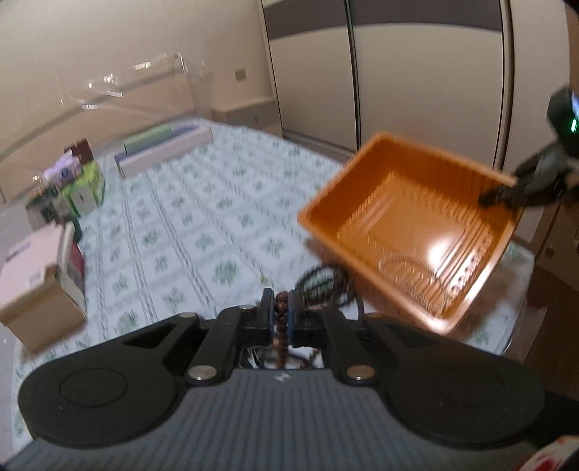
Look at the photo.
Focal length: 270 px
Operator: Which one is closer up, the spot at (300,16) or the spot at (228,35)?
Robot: The spot at (300,16).
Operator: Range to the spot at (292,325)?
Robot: 9.7 cm.
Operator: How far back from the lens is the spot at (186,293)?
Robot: 36.1 cm.
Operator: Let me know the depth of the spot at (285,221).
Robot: 46.6 cm.
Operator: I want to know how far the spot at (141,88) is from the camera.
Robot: 142.8 cm.
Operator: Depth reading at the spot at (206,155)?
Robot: 81.2 cm.
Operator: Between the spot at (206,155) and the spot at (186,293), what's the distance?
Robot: 56.5 cm.
